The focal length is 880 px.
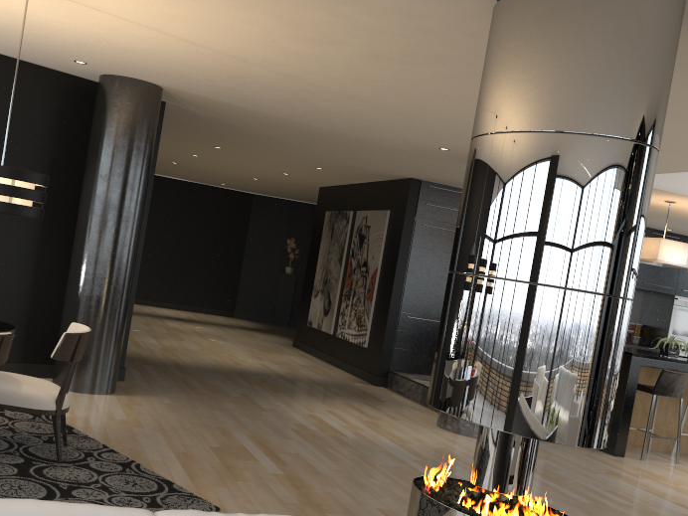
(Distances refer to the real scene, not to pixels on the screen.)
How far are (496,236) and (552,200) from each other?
0.90 feet

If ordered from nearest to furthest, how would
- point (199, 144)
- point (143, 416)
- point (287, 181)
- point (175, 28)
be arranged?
1. point (175, 28)
2. point (143, 416)
3. point (199, 144)
4. point (287, 181)

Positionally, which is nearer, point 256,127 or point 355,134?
point 355,134

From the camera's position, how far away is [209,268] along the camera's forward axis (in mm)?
18808

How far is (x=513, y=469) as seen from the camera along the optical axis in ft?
11.8

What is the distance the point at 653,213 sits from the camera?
35.9ft

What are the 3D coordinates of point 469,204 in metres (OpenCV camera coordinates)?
(0.54, -0.23, 3.77)

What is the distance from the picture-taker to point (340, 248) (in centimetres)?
1334

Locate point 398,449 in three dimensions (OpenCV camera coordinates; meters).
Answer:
(0.46, 1.62, 7.33)

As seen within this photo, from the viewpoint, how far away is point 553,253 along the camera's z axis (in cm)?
340

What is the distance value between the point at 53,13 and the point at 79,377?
3176mm

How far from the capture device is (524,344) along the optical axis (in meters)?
3.42

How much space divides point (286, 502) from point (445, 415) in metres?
3.88

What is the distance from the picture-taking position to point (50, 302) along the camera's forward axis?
311 inches

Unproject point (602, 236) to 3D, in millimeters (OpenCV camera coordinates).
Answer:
(982, -81, 3352)

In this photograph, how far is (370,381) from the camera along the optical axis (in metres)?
11.5

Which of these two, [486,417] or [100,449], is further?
[100,449]

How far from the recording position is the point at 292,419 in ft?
26.1

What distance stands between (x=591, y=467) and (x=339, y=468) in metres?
2.91

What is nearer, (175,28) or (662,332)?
(175,28)

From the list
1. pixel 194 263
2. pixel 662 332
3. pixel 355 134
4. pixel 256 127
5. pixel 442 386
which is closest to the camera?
pixel 442 386

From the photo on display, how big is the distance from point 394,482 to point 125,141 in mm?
3674

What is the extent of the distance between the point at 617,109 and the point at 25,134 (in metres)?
5.72
